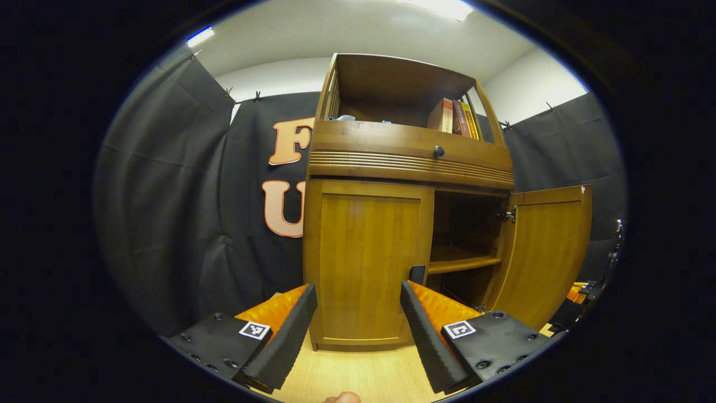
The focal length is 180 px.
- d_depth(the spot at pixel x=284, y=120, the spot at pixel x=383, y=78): 27.2cm
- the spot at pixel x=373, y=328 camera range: 36.0cm
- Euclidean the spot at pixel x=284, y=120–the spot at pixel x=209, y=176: 54.5cm
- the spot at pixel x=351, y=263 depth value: 36.4cm
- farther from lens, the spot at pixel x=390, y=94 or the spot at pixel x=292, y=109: the spot at pixel x=292, y=109
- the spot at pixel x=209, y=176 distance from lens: 66.6cm
